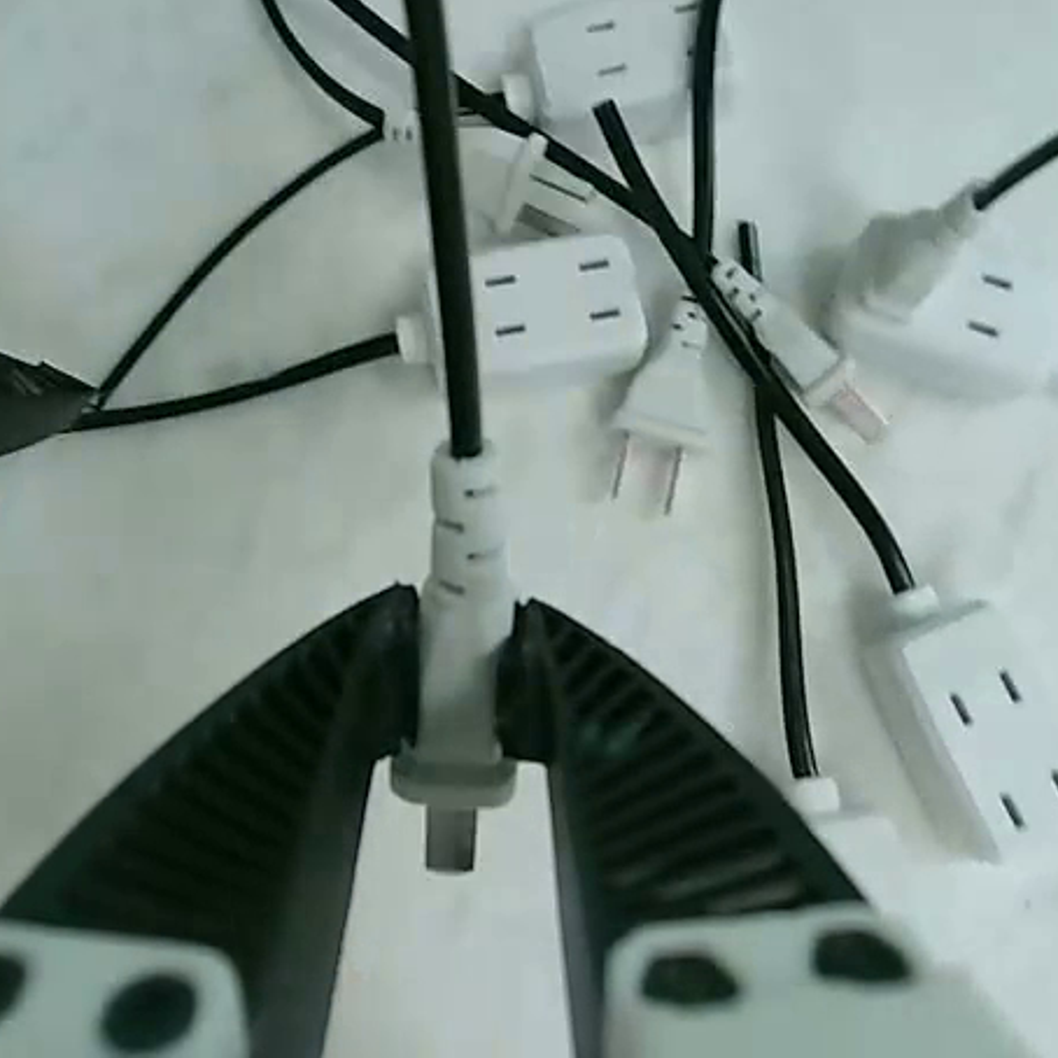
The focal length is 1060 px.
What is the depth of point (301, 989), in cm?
8.6
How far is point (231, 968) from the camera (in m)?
0.075
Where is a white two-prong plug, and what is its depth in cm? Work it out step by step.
Location: (665, 411)
Endpoints: (629, 386), (707, 425)
Size in the image = √((707 - 629)² + (425 - 386)²) = 87 px
True size ≈ 1.9 cm
Distance = focal length · true size / size in the image = 1060 · 1.9 / 87 = 23.1 cm
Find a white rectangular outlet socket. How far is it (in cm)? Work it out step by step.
Location: (623, 50)
Endpoints: (534, 59), (690, 59)
Size in the image = 690 - 534 = 156 px
True size ≈ 3.8 cm
Distance = focal length · true size / size in the image = 1060 · 3.8 / 156 = 25.8 cm
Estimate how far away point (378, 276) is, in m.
0.262
